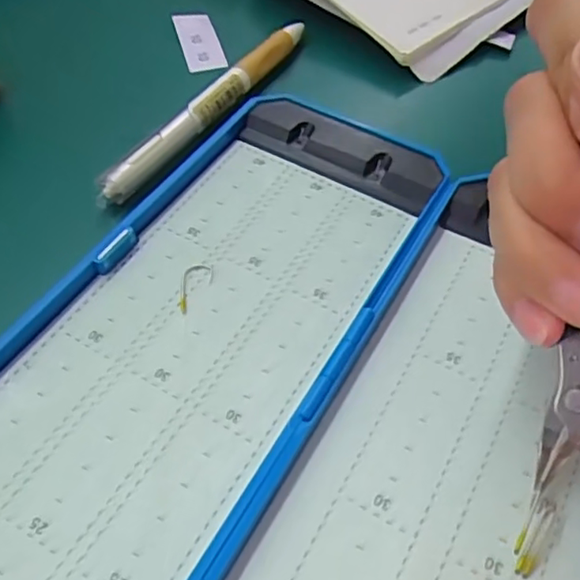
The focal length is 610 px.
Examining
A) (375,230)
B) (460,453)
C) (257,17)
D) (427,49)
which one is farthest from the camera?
(257,17)

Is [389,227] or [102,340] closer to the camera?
[102,340]

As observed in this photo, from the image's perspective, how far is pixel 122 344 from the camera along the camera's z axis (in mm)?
188

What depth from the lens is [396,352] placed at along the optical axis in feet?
0.621

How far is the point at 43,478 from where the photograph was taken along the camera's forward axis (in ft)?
0.533

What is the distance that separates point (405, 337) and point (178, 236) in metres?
0.086

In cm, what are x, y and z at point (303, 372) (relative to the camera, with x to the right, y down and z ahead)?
(0.4, 2.5, 18.4)

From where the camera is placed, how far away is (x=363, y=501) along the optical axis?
6.36 inches

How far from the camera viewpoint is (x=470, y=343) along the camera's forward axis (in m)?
0.192

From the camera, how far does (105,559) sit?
151 millimetres

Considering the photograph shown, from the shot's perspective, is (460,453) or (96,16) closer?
(460,453)

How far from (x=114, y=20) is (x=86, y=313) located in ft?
0.827

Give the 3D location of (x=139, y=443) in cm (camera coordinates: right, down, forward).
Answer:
(-4.2, 4.3, 16.9)

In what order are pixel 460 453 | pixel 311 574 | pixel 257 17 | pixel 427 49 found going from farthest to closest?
pixel 257 17, pixel 427 49, pixel 460 453, pixel 311 574

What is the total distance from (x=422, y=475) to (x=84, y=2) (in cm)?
33.7

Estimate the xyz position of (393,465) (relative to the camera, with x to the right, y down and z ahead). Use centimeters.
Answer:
(2.9, 4.8, 16.8)

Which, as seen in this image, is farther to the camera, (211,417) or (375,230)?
(375,230)

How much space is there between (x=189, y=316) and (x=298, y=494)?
0.218ft

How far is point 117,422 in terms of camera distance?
173 millimetres

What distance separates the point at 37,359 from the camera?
7.23 inches

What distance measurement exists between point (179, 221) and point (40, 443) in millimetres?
89

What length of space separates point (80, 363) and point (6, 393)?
0.022 m

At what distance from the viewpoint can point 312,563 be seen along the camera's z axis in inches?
5.99
